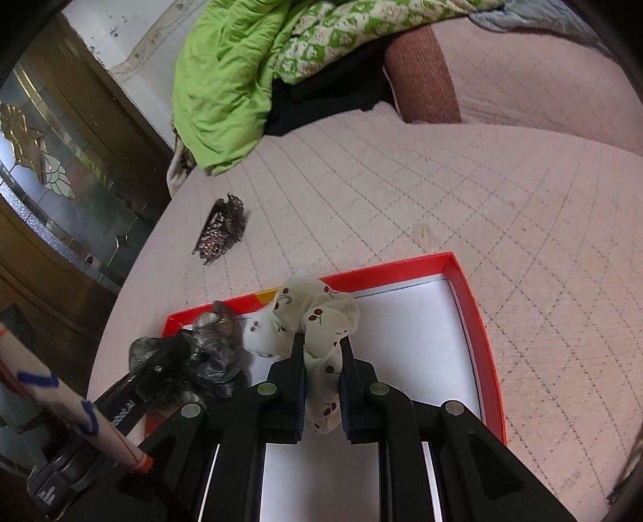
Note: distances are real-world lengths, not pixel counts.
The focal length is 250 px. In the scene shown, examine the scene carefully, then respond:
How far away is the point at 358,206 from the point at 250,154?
286mm

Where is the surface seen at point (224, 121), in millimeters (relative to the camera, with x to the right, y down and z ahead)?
(-170, -286, 365)

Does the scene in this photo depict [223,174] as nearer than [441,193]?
No

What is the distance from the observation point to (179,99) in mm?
386

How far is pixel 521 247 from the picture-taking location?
14.9 centimetres

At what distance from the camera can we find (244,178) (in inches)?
14.65

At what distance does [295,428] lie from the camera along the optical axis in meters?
0.07

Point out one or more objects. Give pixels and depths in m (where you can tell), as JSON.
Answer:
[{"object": "glass-panelled wooden door", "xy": [52, 169]}, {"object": "white sleeve", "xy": [60, 402]}, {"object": "white cherry-print scrunchie", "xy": [318, 313], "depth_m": 0.121}, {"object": "grey scrunchie", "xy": [213, 353], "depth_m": 0.147}, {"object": "pink bolster", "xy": [426, 76]}]

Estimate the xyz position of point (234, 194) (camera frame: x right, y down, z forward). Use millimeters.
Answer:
(-131, -133, 361)

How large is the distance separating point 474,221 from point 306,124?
345 mm

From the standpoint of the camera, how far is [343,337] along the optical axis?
11.3 cm

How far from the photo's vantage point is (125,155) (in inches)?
24.19

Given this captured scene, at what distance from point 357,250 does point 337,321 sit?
10.9 centimetres

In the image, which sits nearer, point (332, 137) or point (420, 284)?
point (420, 284)

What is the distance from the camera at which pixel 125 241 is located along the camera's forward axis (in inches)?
26.70

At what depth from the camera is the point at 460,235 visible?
18.0 centimetres

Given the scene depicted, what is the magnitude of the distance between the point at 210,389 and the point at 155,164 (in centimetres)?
96.4

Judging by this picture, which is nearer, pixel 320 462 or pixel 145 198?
pixel 320 462
